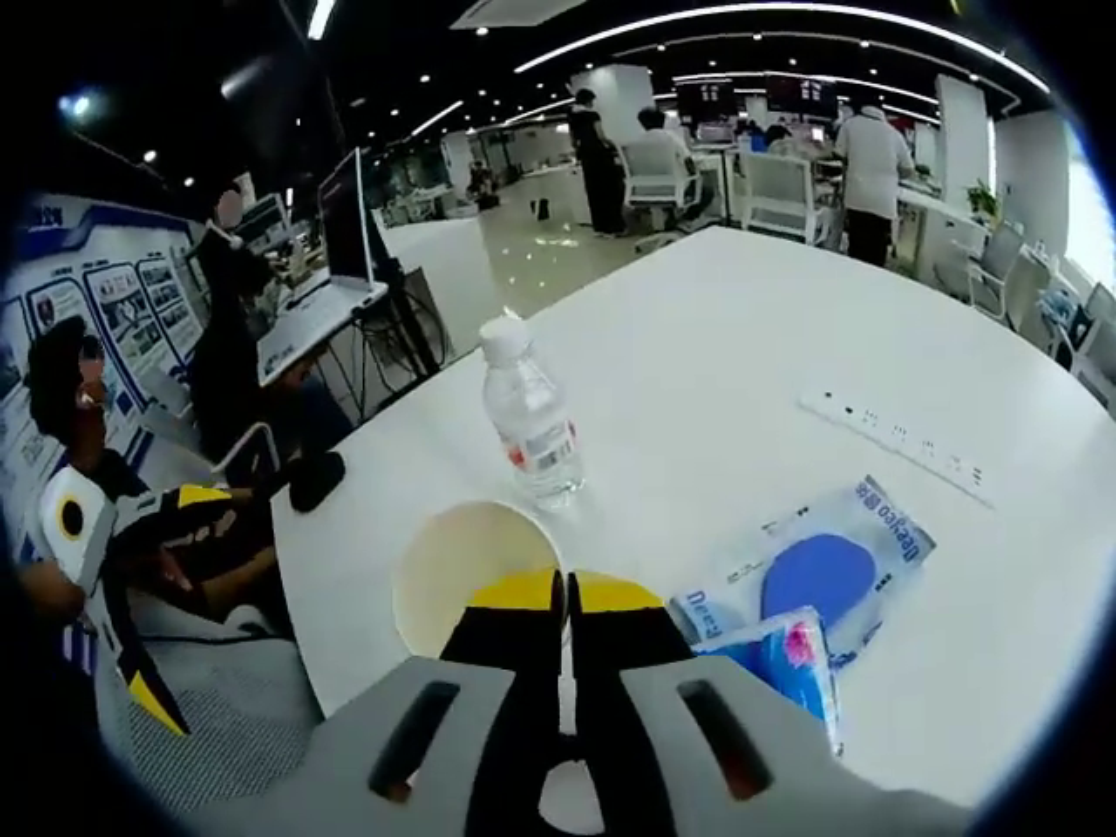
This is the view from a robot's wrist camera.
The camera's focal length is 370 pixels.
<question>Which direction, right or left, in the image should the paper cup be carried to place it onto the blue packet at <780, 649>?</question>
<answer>right</answer>
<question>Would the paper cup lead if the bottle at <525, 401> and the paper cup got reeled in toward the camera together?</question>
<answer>yes</answer>
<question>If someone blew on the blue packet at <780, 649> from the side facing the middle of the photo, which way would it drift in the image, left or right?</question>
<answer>right</answer>
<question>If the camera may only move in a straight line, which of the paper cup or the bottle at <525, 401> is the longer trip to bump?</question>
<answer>the bottle</answer>
